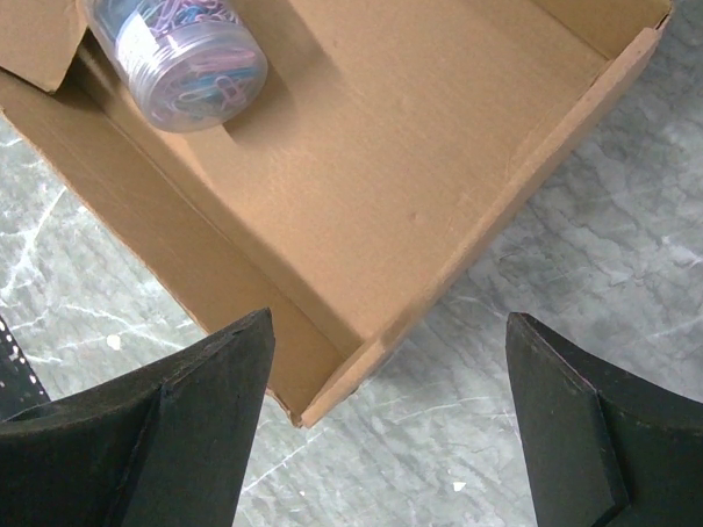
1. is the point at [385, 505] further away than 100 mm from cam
yes
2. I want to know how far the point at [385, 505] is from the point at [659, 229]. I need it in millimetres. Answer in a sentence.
The straight-line distance between the point at [385, 505] and the point at [659, 229] is 188 mm.
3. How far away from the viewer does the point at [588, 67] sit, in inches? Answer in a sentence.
The distance between the lens and the point at [588, 67] is 7.6 in.
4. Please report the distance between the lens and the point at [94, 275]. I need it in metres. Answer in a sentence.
The distance between the lens and the point at [94, 275] is 0.320 m.
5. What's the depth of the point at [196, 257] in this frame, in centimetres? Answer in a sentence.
The depth of the point at [196, 257] is 24.5 cm.
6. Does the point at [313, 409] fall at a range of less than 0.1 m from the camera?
no
